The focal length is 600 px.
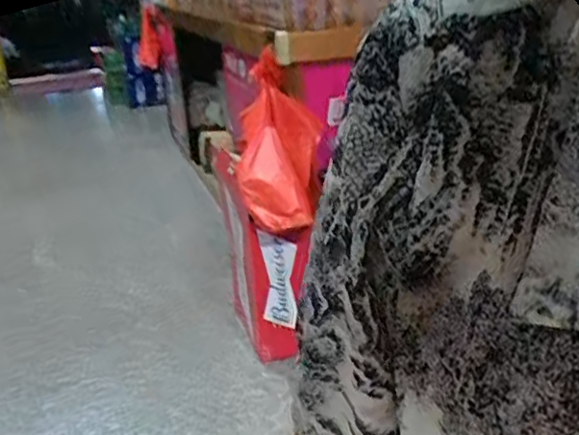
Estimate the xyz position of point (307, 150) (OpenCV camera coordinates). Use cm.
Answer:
(3.2, -12.1, 109.0)

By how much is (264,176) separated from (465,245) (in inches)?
32.51

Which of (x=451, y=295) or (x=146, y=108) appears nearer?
(x=451, y=295)

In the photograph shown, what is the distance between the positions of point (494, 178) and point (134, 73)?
1751mm

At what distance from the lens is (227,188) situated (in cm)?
113.3

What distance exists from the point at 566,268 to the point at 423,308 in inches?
2.60

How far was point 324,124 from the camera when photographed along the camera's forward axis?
3.632 feet

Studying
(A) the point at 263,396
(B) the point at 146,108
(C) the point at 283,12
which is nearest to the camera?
(C) the point at 283,12

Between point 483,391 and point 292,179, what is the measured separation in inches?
34.53

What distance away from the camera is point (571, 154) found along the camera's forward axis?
192mm

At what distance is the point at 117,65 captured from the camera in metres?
1.763

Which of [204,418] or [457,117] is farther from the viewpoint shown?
[204,418]

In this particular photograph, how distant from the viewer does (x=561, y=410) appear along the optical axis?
7.81 inches

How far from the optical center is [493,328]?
216 mm

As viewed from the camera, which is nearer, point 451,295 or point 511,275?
point 511,275

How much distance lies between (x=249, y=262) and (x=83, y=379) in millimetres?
400

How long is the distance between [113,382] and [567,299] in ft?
3.670

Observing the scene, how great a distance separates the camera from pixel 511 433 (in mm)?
211

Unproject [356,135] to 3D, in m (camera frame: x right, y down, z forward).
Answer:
(0.025, -0.031, 0.226)

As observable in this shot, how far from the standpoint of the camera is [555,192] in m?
0.197

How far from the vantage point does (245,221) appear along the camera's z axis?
3.696 ft

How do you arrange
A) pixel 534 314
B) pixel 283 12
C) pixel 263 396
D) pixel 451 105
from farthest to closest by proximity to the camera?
1. pixel 263 396
2. pixel 283 12
3. pixel 451 105
4. pixel 534 314

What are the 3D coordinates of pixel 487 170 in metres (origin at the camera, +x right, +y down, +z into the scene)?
(0.073, -0.017, 0.221)
